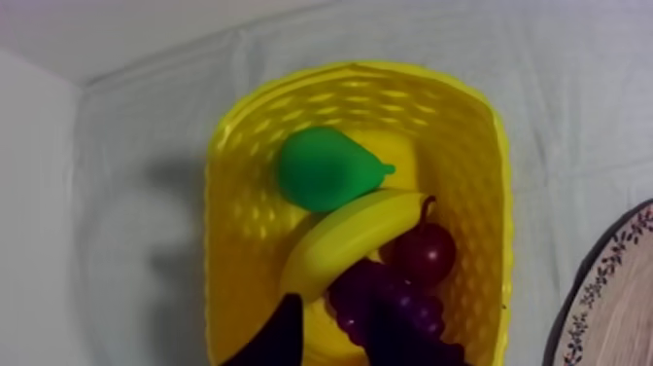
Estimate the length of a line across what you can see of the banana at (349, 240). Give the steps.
Physical size ~ 4.0 cm
Endpoints: (329, 214), (362, 257)
Size in pixels = sqrt((362 - 329)**2 + (257 - 214)**2) = 54 px
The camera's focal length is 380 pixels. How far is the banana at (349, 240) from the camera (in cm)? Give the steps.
Depth = focal length * physical size / size in pixels = 380 * 4.0 / 54 = 28.1 cm
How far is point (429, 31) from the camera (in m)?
0.333
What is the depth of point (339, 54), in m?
0.346
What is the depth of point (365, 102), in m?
0.268
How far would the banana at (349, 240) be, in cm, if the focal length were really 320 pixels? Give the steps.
Depth = focal length * physical size / size in pixels = 320 * 4.0 / 54 = 23.7 cm
